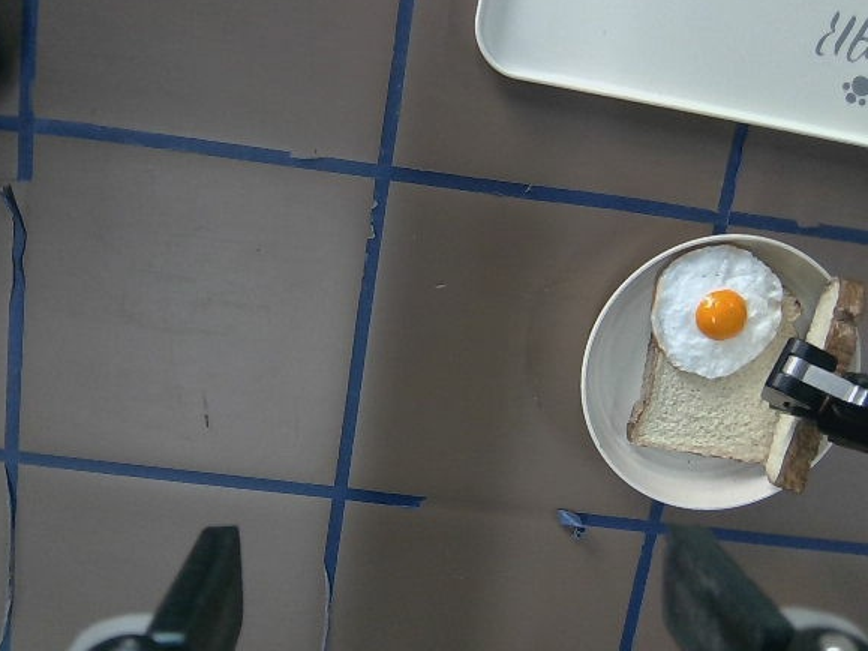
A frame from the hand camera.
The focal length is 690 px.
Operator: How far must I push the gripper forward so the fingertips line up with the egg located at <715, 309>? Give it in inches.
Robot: Roughly 12in.
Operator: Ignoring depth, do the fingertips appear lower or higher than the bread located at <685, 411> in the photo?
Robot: The fingertips are lower in the photo.
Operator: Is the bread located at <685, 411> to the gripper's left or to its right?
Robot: Should be right.
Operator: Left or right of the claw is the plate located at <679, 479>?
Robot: I'm going with right.
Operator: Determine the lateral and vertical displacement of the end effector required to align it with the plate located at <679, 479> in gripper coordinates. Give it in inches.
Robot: Shift 8in right and 5in down.
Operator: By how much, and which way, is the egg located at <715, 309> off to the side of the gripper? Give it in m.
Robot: 0.20m right.
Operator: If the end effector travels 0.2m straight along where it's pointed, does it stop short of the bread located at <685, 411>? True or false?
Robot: True.
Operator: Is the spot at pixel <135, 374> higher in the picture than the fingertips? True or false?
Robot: True.
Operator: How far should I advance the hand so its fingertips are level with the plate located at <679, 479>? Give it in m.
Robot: That'd be 0.34m.
